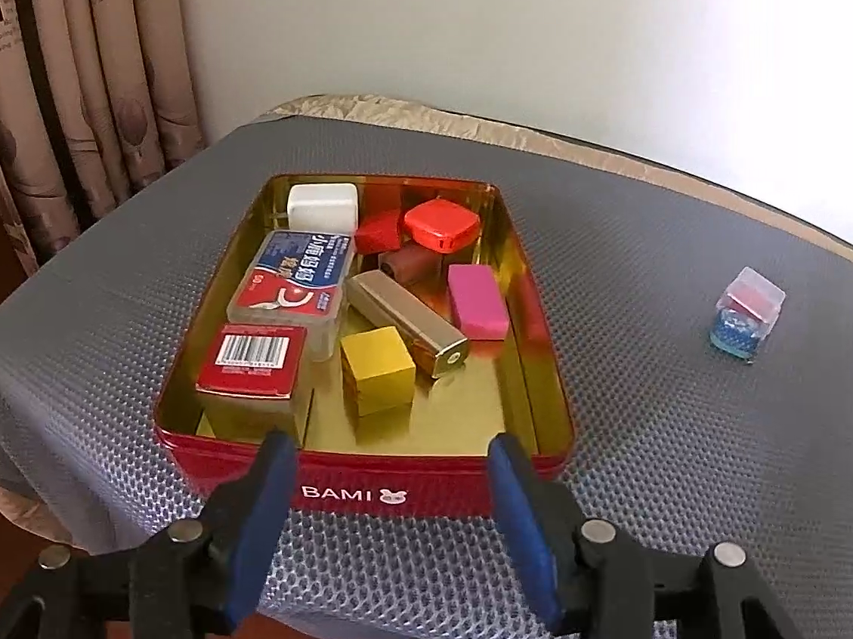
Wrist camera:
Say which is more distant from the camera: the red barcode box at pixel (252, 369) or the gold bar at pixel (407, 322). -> the gold bar
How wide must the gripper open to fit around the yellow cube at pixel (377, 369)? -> 1.3 in
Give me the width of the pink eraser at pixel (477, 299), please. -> 1.4 in
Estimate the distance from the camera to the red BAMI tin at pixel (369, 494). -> 7.3 in
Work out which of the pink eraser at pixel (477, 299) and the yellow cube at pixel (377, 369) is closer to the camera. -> the yellow cube
